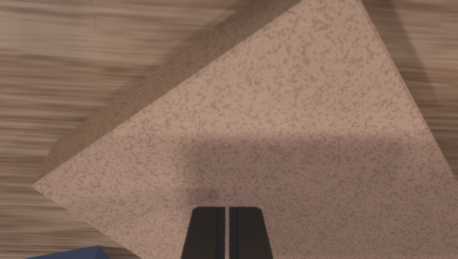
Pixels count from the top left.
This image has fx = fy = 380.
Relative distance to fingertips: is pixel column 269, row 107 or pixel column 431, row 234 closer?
Closest is pixel column 269, row 107.

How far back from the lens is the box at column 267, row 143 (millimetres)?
Roughly 99 mm.

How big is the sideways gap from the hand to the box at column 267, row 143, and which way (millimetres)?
10 mm to the right to line up with the box at column 267, row 143.

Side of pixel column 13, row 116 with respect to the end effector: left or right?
It's left for pixel column 13, row 116.

